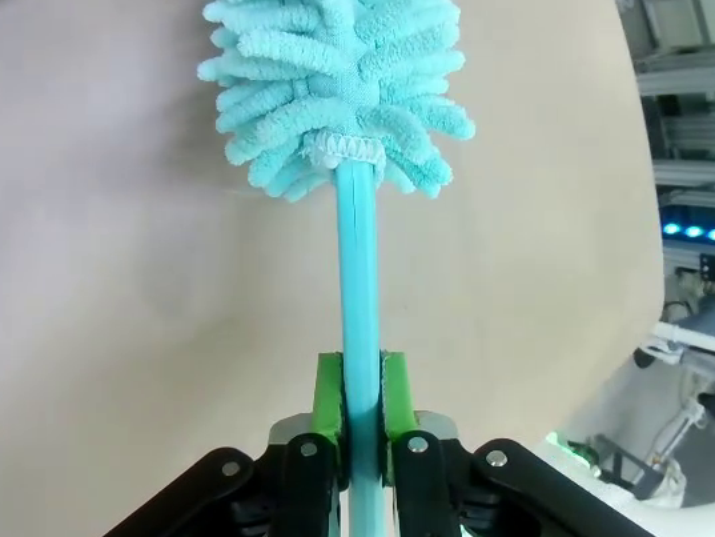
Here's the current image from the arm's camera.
<question>What is the Euclidean distance between the teal duster at (330, 48) and point (476, 519)?</question>
<answer>11.4 centimeters.</answer>
<question>I'd like the distance from the camera to the teal duster at (330, 48).</question>
<answer>10.7 centimeters.</answer>
<question>Point (7, 115) is how far from the camera?</question>
<answer>15.9 centimeters.</answer>
<question>How far away from the viewer does point (476, 519) sit?</question>
<answer>9.7 centimeters.</answer>
<question>Work out which of point (404, 268) and point (429, 461) is closer to the camera.</question>
<answer>Point (429, 461).</answer>
<question>Report the point-to-point distance between point (538, 244) and point (404, 268).</question>
<answer>11.1 centimeters.</answer>
<question>How far back from the lens is point (171, 433)?</question>
<answer>21.8 centimeters.</answer>
<question>Work out how far point (641, 439) is from the camera's viewpoint.</question>
<answer>220.4 centimeters.</answer>
